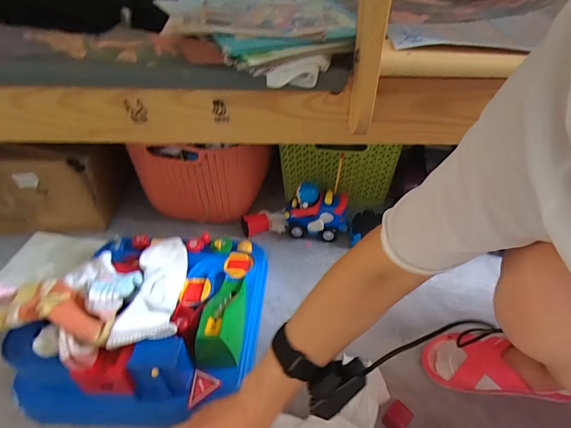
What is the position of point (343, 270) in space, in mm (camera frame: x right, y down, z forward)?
(57, 54, 344)

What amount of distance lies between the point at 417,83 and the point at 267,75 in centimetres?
22.9

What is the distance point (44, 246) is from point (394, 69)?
70.3 centimetres

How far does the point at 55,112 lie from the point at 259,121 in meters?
0.296

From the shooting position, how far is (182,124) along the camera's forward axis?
0.580 m

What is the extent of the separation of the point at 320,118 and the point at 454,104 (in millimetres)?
219

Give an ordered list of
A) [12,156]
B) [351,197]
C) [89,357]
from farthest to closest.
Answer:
[351,197]
[12,156]
[89,357]

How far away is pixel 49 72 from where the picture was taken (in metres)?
0.522

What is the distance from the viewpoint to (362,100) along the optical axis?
49.0 cm

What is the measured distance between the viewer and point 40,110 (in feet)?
1.827

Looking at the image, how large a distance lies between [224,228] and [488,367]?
55.7cm

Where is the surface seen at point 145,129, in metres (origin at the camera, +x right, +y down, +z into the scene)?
(-0.218, -0.133, 0.586)

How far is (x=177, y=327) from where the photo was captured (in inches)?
18.81

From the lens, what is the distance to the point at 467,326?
586mm

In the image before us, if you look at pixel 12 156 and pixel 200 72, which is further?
pixel 12 156

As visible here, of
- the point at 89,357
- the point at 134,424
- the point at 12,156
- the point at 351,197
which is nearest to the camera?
the point at 89,357

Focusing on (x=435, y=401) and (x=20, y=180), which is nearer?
(x=435, y=401)

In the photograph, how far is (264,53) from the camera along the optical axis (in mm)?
468

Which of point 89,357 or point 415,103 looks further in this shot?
point 415,103

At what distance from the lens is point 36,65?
52.1cm

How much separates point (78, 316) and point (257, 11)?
0.484m

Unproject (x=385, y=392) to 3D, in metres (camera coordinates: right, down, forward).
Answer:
(0.152, 0.270, 0.532)

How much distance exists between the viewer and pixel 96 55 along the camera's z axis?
54.8 cm
